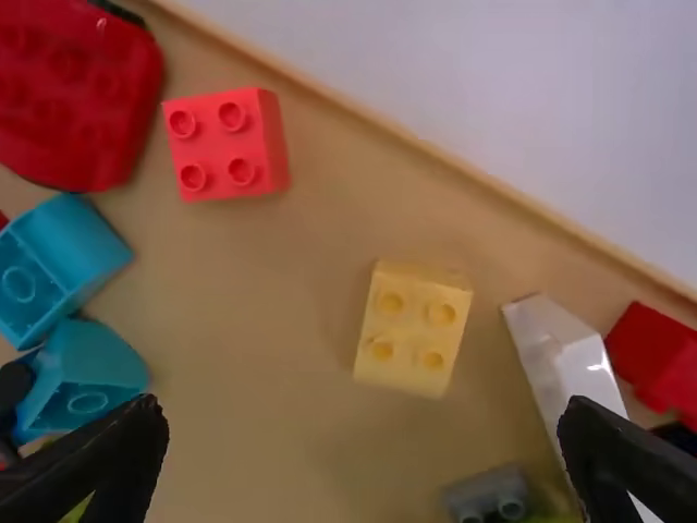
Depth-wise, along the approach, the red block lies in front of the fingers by seven centimetres.
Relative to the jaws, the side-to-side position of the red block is four centimetres to the left.
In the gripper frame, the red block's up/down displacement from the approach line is five centimetres up.
